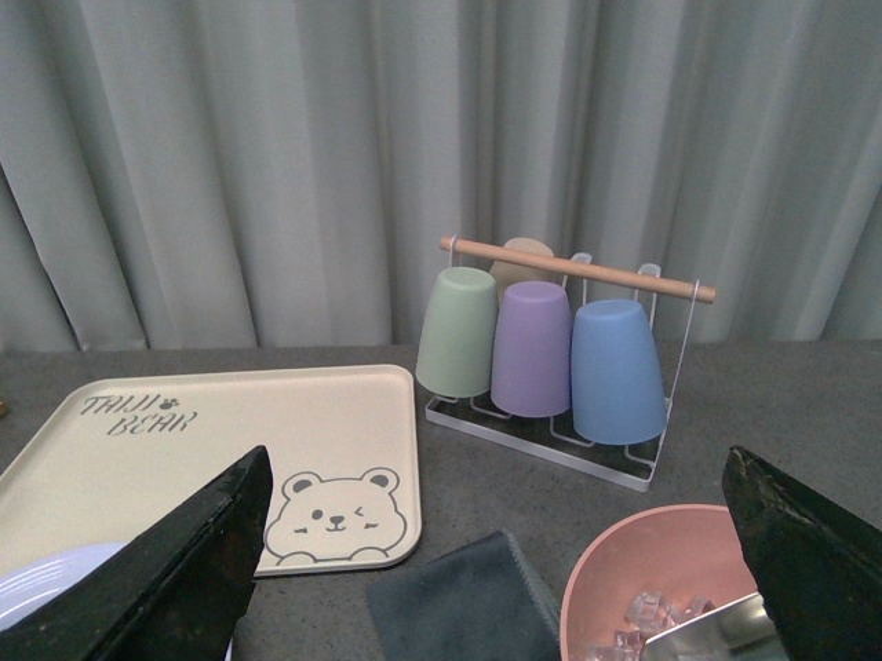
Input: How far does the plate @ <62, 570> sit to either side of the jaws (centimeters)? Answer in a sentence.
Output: The side offset from the fingertips to the plate @ <62, 570> works out to 27.9 centimeters left.
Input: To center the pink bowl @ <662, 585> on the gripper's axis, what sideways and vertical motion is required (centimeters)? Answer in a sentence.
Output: In the end effector's frame, pointing the fingers straight at the pink bowl @ <662, 585> calls for a shift of 13.6 centimeters right and 25.2 centimeters down.
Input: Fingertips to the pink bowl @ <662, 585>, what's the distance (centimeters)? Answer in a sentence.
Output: The straight-line distance between the gripper tips and the pink bowl @ <662, 585> is 32.5 centimeters.
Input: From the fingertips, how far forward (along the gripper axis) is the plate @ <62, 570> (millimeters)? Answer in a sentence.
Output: For the fingertips to be even with the plate @ <62, 570>, the arm must advance 175 millimeters.
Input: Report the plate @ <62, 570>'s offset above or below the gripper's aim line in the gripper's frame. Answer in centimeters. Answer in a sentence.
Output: The up/down offset of the plate @ <62, 570> from the tool axis, in the tool frame, is 26.9 centimeters down.
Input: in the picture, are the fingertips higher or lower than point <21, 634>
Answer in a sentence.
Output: In the picture, the fingertips appear higher than point <21, 634>.
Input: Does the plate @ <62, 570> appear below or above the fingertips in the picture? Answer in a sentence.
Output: In the picture, the plate @ <62, 570> is below the fingertips.
